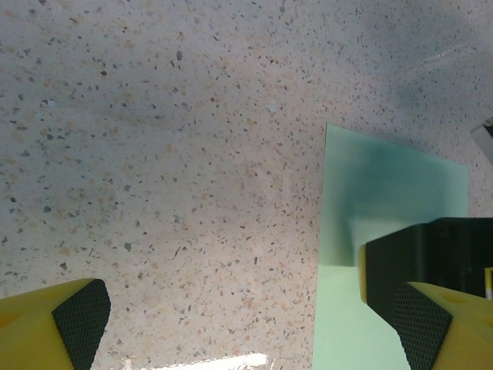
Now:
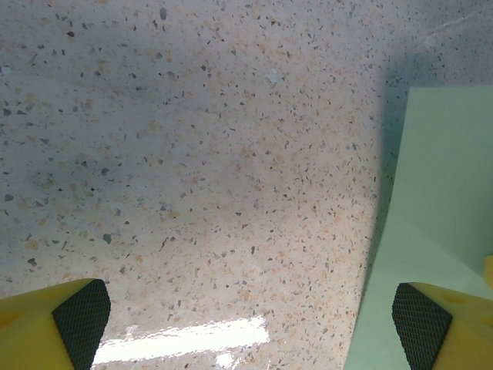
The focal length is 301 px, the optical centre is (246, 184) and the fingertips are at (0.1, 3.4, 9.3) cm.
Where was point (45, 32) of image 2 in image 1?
[83, 72]
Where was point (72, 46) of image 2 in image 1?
[104, 83]
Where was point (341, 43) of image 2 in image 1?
[332, 78]
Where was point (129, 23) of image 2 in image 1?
[151, 63]
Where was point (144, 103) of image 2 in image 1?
[162, 130]
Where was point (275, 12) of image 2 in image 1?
[273, 53]
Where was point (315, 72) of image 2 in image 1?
[309, 103]
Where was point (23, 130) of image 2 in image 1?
[62, 152]
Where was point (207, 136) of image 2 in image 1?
[215, 157]
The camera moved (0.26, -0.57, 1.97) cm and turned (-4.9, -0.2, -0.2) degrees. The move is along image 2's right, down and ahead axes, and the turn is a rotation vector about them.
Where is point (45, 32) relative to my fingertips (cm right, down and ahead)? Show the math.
Match in image 1: (83, 72)
Lens distortion: small
Corrected for the turn = (83, 72) rotated by (4.9, 0.2, 0.2) degrees = (79, 41)
Disparity in x = 79 - 45 = 34 px
Pixels from centre = 79 - 246 = -167 px
Depth = (focal length * move right - pixels from centre * move ahead) / disparity = (301 * 0.26 - (-167) * 1.97) / 34 = (78.26 - (-328.99)) / 34 = 407.25 / 34 = 12.0 cm
Right of the camera = (x - centre x) * depth / focal length = (45 - 246) * 12.0 / 301 = -8.0 cm
Down from the camera = (y - centre y) * depth / focal length = (32 - 184) * 12.0 / 301 = -6.1 cm
From the fingertips = (right, down, depth) - fingertips = (-8.0, -6.1, 12.0) - (0.1, 3.4, 9.3) = (-8.1, -9.5, 2.7) cm
If I closed now, would that point be between the fingertips? no
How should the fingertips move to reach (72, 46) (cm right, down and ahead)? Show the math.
Match in image 1: (104, 83)
Lens distortion: small
Corrected for the turn = (104, 83) rotated by (4.9, 0.2, 0.2) degrees = (101, 53)
Disparity in x = 101 - 72 = 29 px
Pixels from centre = 101 - 246 = -145 px
Depth = (focal length * move right - pixels from centre * move ahead) / disparity = (301 * 0.26 - (-145) * 1.97) / 29 = (78.26 - (-285.65)) / 29 = 363.91 / 29 = 12.5 cm
Right of the camera ~ -7.3 cm
Down from the camera ~ -5.9 cm
From the fingertips = (right, down, depth) - fingertips = (-7.3, -5.9, 12.5) - (0.1, 3.4, 9.3) = (-7.4, -9.3, 3.2) cm
If I closed now, would that point be between the fingertips? no
